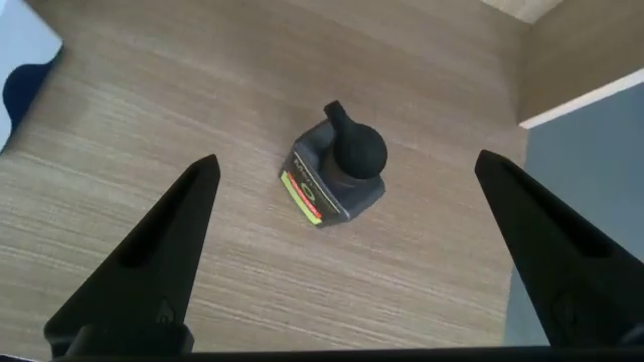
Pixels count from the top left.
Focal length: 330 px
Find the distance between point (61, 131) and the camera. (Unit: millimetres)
Around 267 mm.

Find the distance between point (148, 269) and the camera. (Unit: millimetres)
Around 73 mm.

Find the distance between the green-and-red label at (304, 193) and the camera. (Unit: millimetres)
Around 264 mm.

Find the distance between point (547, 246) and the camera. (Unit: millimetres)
Around 82 mm.

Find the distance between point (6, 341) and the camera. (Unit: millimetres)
Around 229 mm.

